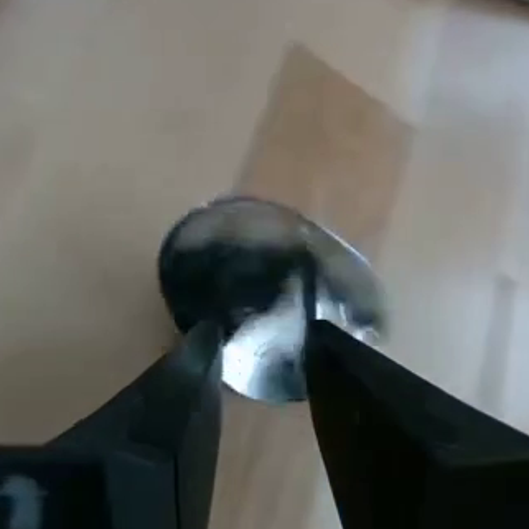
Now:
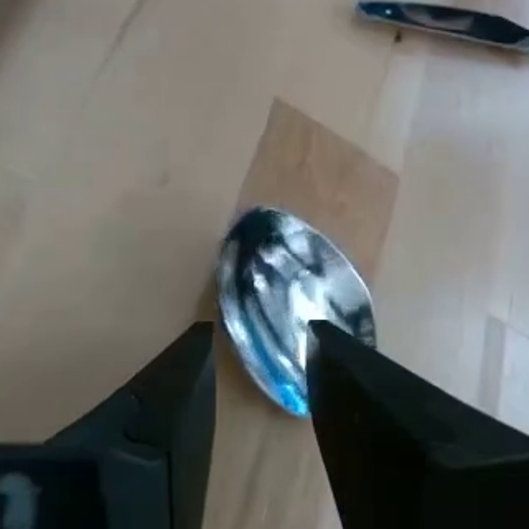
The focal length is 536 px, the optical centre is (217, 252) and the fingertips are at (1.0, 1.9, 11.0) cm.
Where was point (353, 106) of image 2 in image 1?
[372, 54]
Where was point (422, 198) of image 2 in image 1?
[437, 153]
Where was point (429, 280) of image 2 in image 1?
[440, 239]
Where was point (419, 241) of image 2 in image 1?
[432, 197]
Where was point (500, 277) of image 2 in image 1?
[511, 239]
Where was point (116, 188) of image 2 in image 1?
[123, 135]
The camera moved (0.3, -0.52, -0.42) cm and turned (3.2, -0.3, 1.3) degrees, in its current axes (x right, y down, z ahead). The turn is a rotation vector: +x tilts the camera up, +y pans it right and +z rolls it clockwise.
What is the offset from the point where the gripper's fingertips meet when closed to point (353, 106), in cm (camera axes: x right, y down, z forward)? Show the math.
In image 1: (372, 54)
Lens distortion: small
Without the rotation = (372, 54) rotated by (-3.2, 0.3, -1.3) degrees = (368, 84)
Parallax in y = 84 − 106 = -22 px
Pixels from centre = 84 − 252 = -168 px
Depth = (focal length × move down − pixels from centre × move ahead) ÷ parallax = (536 × (-0.52) − (-168) × (-0.42)) ÷ (-22) = (-278.72 − 70.56) ÷ (-22) = -349.28 ÷ (-22) = 15.9 cm
Right of the camera = (x − centre x) × depth ÷ focal length = (353 − 217) × 15.9 ÷ 536 = 4.0 cm
Down from the camera = (y − centre y) × depth ÷ focal length = (106 − 252) × 15.9 ÷ 536 = -4.3 cm
Offset = (right, down, depth) − fingertips = (4.0, -4.3, 15.9) − (1.0, 1.9, 11.0) = (3.0, -6.2, 4.9) cm
Between the fingers? no
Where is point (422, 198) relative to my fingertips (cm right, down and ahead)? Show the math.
In image 1: (437, 153)
Lens distortion: small
Without the rotation = (437, 153) rotated by (-3.2, 0.3, -1.3) degrees = (436, 179)
Parallax in y = 179 − 198 = -19 px
Pixels from centre = 179 − 252 = -73 px
Depth = (focal length × move down − pixels from centre × move ahead) ÷ parallax = (536 × (-0.52) − (-73) × (-0.42)) ÷ (-19) = (-278.72 − 30.66) ÷ (-19) = -309.38 ÷ (-19) = 16.3 cm
Right of the camera = (x − centre x) × depth ÷ focal length = (422 − 217) × 16.3 ÷ 536 = 6.2 cm
Down from the camera = (y − centre y) × depth ÷ focal length = (198 − 252) × 16.3 ÷ 536 = -1.6 cm
Offset = (right, down, depth) − fingertips = (6.2, -1.6, 16.3) − (1.0, 1.9, 11.0) = (5.2, -3.5, 5.3) cm
Between the fingers? no
